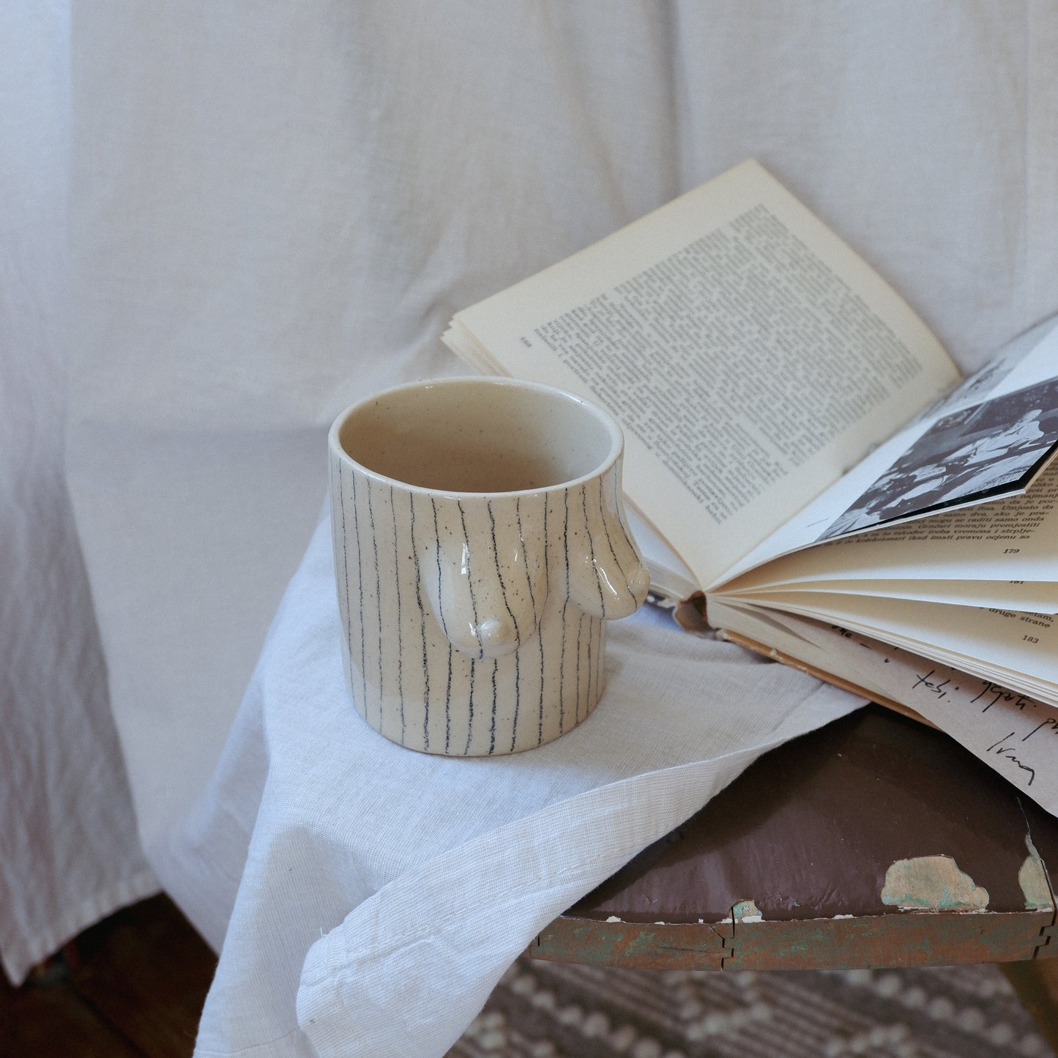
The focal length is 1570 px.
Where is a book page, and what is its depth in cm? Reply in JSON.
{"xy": [720, 356], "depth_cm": 57.9}
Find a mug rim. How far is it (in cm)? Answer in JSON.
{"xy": [482, 381], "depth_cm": 46.6}
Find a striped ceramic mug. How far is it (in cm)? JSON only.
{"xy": [478, 562], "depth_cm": 41.1}
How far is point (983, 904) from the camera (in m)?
0.42
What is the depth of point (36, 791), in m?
0.71
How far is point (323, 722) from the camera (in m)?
0.47
